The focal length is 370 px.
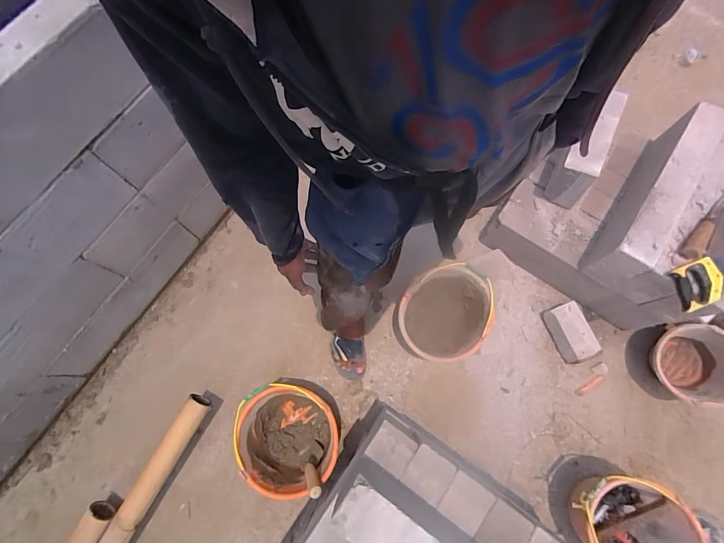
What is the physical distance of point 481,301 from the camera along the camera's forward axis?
1272mm

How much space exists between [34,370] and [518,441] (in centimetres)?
152.4

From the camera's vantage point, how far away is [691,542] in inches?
38.98

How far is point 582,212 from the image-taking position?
49.59 inches

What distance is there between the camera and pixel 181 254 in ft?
4.53

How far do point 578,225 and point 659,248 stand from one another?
0.27m

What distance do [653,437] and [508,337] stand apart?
0.56m

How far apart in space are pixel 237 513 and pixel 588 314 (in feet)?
4.55

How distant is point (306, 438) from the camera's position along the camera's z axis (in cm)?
123.4

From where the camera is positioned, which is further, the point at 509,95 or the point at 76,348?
the point at 76,348

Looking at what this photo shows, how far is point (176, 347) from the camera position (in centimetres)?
133.8

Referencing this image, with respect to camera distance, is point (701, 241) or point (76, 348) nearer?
point (701, 241)

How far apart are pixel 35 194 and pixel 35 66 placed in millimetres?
256

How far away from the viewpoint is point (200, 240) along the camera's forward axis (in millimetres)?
1441

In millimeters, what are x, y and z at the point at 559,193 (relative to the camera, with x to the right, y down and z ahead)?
(664, -263, 1240)

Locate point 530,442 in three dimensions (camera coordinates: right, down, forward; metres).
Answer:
(0.572, 0.582, 1.254)

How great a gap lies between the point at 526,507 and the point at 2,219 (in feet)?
5.28

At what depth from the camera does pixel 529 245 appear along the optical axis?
126.8 centimetres

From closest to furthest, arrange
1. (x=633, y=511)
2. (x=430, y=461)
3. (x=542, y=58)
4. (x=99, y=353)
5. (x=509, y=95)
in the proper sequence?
(x=542, y=58) < (x=509, y=95) < (x=430, y=461) < (x=633, y=511) < (x=99, y=353)

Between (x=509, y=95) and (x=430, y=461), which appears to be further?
(x=430, y=461)

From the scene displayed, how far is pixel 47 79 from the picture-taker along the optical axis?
70.9 centimetres

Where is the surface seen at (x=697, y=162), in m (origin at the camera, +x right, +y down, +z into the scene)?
(0.974, -0.317, 1.071)

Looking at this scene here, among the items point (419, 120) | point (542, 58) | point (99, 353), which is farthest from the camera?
point (99, 353)
